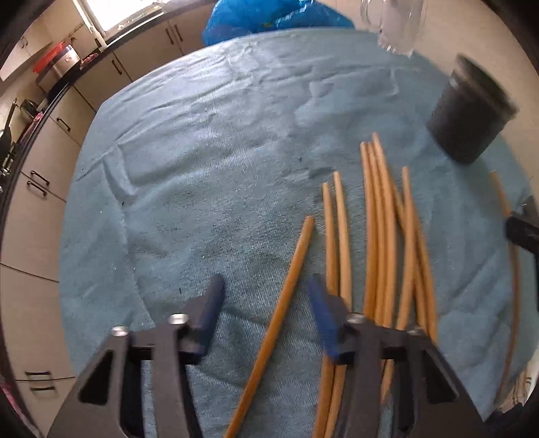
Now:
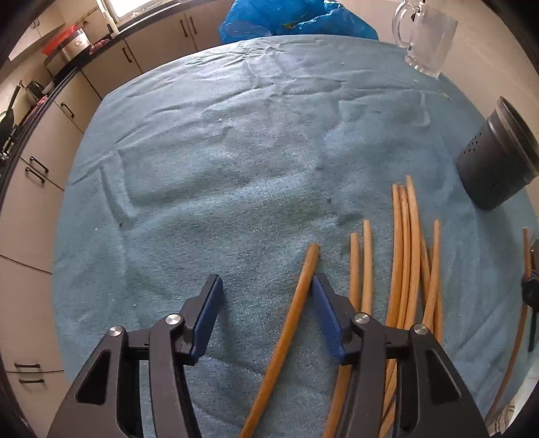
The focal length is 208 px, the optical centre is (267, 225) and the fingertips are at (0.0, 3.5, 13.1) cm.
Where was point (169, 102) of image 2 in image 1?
[161, 101]
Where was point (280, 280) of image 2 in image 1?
[260, 228]
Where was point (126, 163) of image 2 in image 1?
[126, 154]
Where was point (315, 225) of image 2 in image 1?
[289, 180]
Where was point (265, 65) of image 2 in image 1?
[244, 61]
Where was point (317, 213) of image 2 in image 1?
[290, 170]
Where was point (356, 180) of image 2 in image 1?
[326, 142]
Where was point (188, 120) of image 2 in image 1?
[178, 113]
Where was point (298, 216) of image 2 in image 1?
[274, 174]
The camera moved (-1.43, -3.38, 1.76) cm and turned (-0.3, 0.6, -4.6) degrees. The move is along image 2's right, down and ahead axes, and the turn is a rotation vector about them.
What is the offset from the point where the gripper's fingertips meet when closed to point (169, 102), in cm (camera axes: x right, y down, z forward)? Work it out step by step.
Same point in image 1: (161, 101)
Lens distortion: too large to triangulate
Depth ≈ 20.5 cm
Right of the camera ≈ -12.3 cm
Down from the camera ≈ -15.4 cm
Offset = (right, down, depth) − fingertips = (-12.3, -15.4, 20.5) − (0.0, 3.5, 13.1) = (-12.3, -18.9, 7.4) cm
Between the fingers? no
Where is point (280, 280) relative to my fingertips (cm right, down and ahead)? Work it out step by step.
Same point in image 1: (260, 228)
Lens distortion: small
Corrected for the turn = (260, 228) rotated by (0.3, -0.6, 4.6) degrees = (258, 226)
Disparity in y = 226 − 280 = -54 px
Pixels from centre = 226 − 225 = 1 px
Depth = (focal length × move down − pixels from centre × move ahead) / disparity = (208 × (-3.38) − 1 × 1.76) / (-54) = (-703.04 − 1.76) / (-54) = -704.8 / (-54) = 13.1 cm
Right of the camera = (x − centre x) × depth / focal length = (280 − 267) × 13.1 / 208 = 0.8 cm
Down from the camera = (y − centre y) × depth / focal length = (280 − 225) × 13.1 / 208 = 3.5 cm
Offset = (right, down, depth) − fingertips = (0.8, 3.5, 13.1) − (0.0, 3.5, 13.1) = (0.8, 0.0, 0.0) cm
Between the fingers? yes
